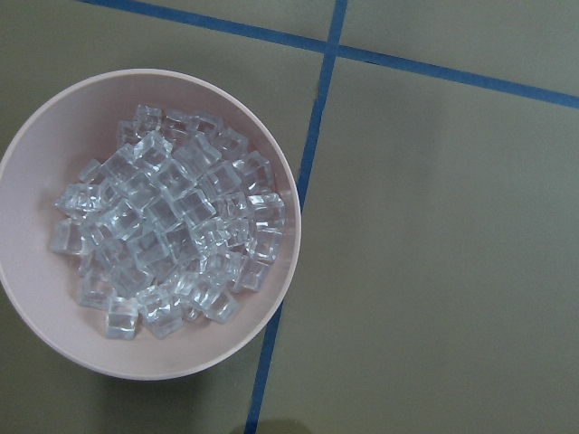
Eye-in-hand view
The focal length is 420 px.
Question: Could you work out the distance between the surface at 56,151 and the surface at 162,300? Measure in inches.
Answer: Approximately 5.2 inches

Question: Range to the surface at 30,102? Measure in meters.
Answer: Approximately 0.361 meters

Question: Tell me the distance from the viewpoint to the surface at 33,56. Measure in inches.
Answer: Approximately 14.2 inches

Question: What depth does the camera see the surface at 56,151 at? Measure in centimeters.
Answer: Approximately 29.9 centimeters

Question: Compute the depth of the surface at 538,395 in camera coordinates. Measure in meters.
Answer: Approximately 0.374 meters

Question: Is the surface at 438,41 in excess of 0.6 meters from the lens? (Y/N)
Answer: N

